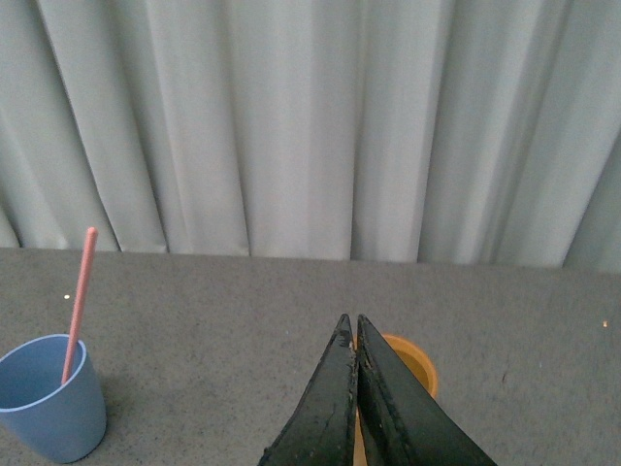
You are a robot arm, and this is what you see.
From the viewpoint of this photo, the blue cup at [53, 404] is 0.31 m away.
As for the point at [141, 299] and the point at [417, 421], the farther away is the point at [141, 299].
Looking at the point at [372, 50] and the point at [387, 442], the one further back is the point at [372, 50].
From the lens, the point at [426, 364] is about 0.30 m away.
